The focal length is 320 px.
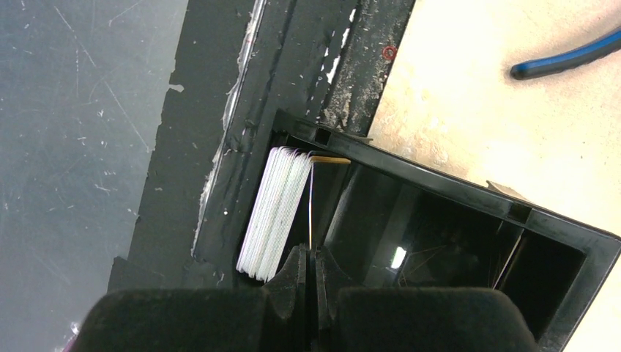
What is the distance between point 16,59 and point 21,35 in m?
0.02

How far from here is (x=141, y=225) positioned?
0.25 metres

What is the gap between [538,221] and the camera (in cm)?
12.4

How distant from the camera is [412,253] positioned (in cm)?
21.0

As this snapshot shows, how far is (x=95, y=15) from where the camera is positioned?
22.7 cm

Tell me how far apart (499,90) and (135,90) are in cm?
25.6

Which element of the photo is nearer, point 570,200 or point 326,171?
point 326,171

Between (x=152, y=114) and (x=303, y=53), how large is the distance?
120 mm

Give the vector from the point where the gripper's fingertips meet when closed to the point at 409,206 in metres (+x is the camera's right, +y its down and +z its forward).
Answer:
(0.062, -0.019, 0.057)

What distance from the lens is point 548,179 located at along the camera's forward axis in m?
0.21

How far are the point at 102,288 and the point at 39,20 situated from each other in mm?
213

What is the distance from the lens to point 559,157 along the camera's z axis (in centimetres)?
21.1

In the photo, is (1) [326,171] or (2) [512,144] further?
(2) [512,144]

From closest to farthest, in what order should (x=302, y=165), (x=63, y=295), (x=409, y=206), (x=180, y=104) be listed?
(x=302, y=165) < (x=409, y=206) < (x=180, y=104) < (x=63, y=295)

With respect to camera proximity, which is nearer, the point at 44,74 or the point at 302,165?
the point at 302,165

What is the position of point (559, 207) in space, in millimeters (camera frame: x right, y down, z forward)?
(167, 19, 215)

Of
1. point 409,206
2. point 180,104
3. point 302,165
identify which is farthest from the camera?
point 180,104

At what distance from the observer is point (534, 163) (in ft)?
0.70

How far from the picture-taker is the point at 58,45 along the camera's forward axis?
0.23 m

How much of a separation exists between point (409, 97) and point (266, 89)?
99mm

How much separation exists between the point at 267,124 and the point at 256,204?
0.212 ft

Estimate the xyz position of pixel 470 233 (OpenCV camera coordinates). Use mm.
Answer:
(96, 34, 197)

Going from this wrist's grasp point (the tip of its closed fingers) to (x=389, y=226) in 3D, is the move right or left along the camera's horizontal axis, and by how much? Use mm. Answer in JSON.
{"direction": "right", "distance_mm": 50}

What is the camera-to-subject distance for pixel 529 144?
0.21 m

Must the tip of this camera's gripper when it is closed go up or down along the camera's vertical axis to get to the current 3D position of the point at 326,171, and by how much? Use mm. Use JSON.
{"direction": "up", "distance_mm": 41}

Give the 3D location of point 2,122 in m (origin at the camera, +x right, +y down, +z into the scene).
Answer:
(-0.251, -0.046, 0.252)

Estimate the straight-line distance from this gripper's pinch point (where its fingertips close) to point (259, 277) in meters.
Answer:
0.07
